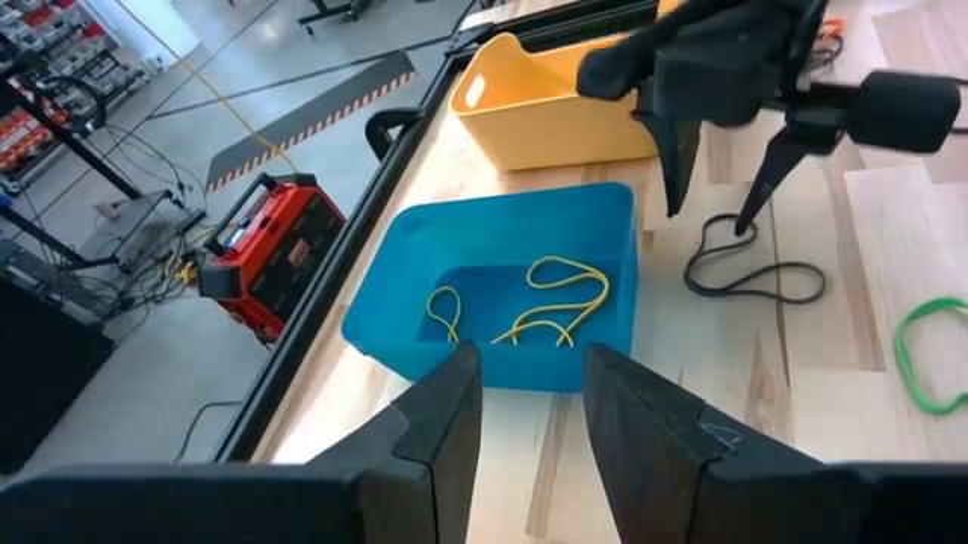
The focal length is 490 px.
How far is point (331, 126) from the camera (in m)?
2.826
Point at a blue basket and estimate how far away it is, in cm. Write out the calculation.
Position in the image: (499, 287)
Edge pixels: (490, 197), (490, 387)
Size in the image = 387 - 197 = 190 px
Physical size ≈ 13.6 cm
Depth = focal length · physical size / size in the image = 490 · 13.6 / 190 = 35.1 cm
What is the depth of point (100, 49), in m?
5.066
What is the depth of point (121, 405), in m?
1.921
